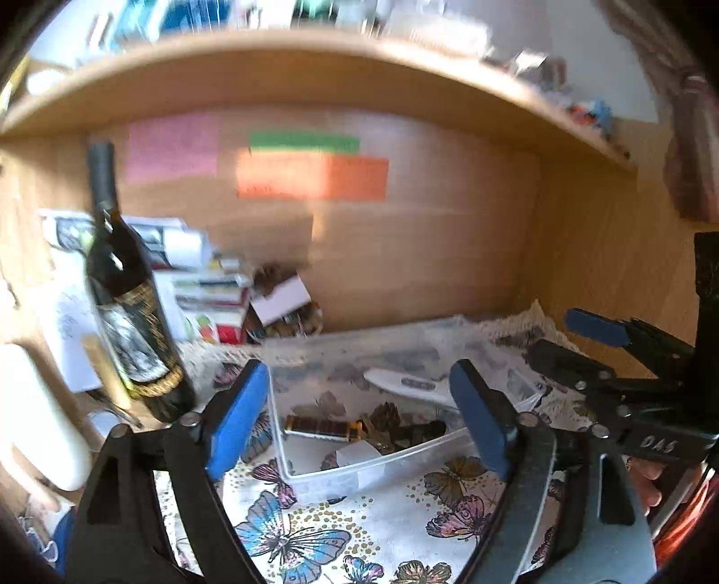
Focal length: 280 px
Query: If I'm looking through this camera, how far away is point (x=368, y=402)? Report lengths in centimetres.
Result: Looks like 30.8 cm.
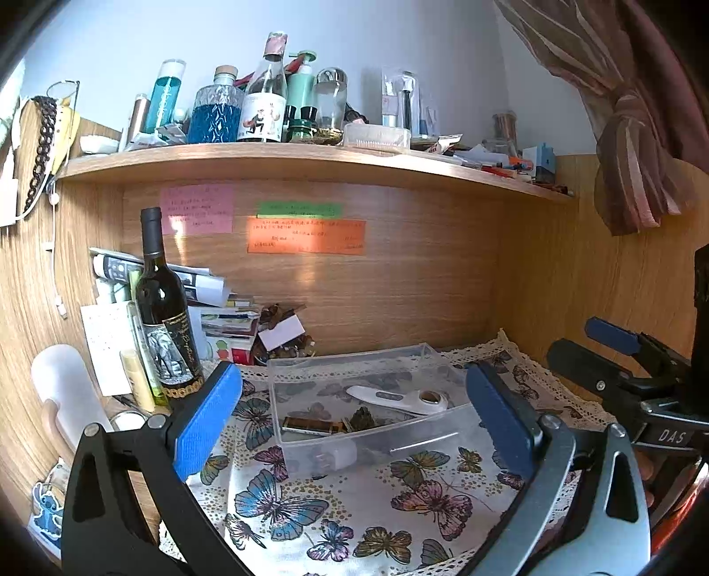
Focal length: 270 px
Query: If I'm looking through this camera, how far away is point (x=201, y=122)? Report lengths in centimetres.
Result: Looks like 22.3 cm.
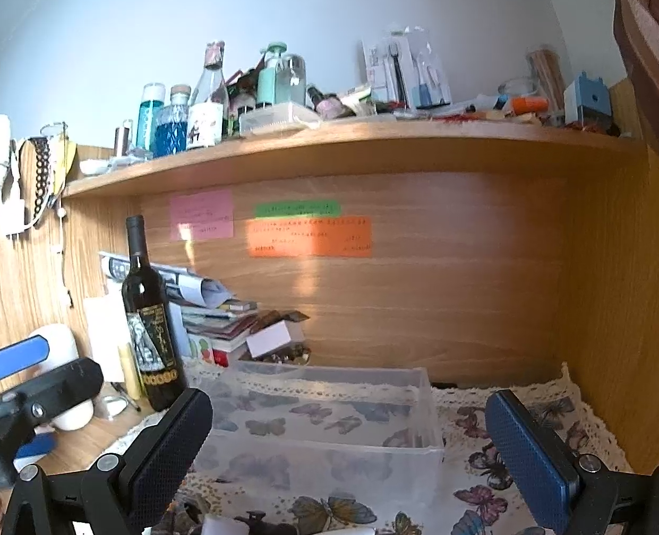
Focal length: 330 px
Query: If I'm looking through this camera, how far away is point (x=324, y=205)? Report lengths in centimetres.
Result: Looks like 51.2 cm.
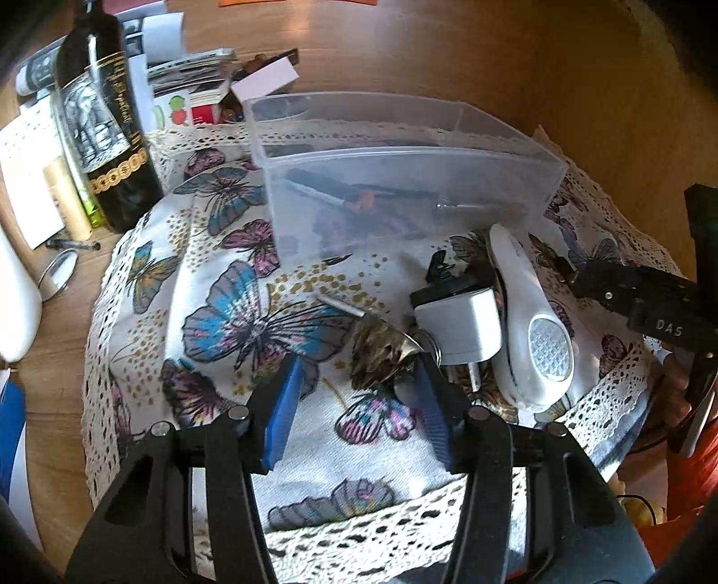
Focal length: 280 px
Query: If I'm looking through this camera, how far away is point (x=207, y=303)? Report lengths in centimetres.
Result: Looks like 14.1 cm.
